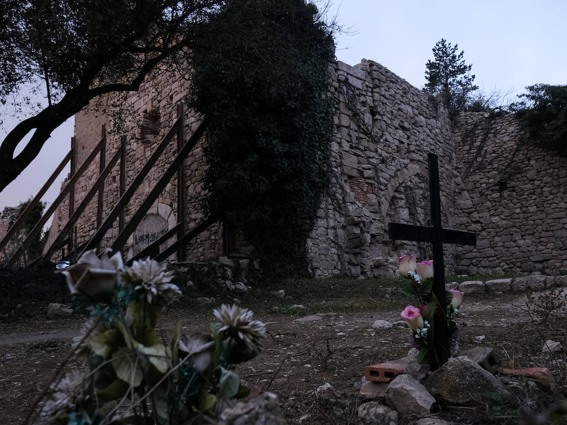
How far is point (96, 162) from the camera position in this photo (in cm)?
1389

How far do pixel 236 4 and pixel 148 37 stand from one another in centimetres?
152

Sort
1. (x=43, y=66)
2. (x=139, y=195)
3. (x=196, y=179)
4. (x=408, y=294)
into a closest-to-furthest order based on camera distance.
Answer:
(x=408, y=294)
(x=43, y=66)
(x=196, y=179)
(x=139, y=195)

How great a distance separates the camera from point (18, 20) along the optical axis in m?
6.28

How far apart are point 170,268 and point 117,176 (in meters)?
6.29

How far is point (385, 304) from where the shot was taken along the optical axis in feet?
22.1

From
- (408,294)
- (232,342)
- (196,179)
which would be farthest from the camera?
(196,179)

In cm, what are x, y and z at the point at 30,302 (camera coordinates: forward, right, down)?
(674, -371, 132)

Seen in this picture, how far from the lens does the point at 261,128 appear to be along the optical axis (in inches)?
336

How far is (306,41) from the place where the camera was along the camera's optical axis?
30.6ft

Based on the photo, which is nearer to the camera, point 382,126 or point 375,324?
point 375,324

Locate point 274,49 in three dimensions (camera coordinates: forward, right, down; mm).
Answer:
(8161, -167, -2906)

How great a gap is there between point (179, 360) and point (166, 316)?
543 cm

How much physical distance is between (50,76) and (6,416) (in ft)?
19.5

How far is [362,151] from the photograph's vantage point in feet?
33.5

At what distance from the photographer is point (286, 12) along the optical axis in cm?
883

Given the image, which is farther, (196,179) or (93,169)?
(93,169)

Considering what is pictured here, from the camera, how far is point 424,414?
1.88 meters

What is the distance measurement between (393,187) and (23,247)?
840 centimetres

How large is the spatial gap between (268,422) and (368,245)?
347 inches

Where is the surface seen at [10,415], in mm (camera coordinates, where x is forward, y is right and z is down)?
(2480, -1476, 1098)

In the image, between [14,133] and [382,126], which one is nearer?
[14,133]

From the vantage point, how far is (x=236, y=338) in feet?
3.80
